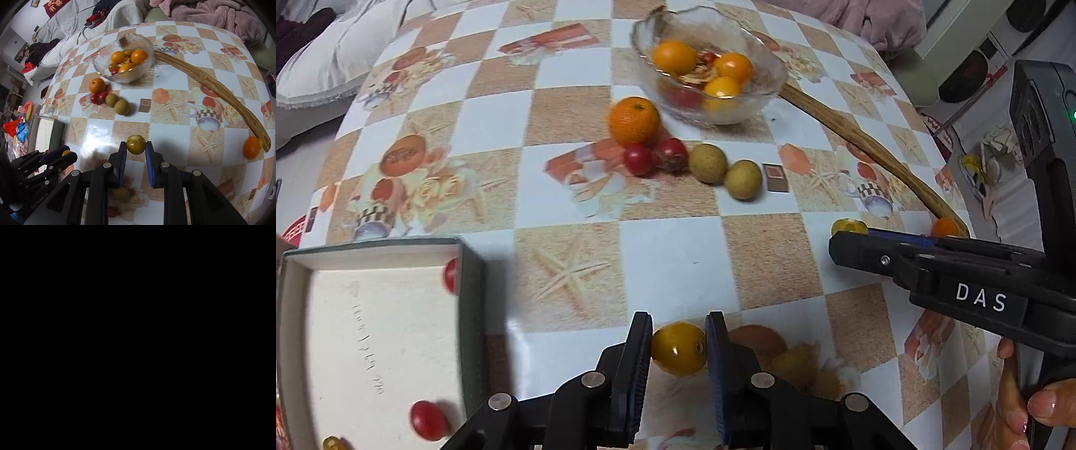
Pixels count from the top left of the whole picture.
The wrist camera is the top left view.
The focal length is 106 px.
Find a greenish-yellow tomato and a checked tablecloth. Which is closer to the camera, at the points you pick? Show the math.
Greenish-yellow tomato: at (135, 144), depth ≈ 11.5 cm
Checked tablecloth: at (172, 131), depth ≈ 15.7 cm
Comparison: 11.5 < 15.7
Closer: greenish-yellow tomato
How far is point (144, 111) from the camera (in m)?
0.181
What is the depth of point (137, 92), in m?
0.196
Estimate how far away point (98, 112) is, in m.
0.209
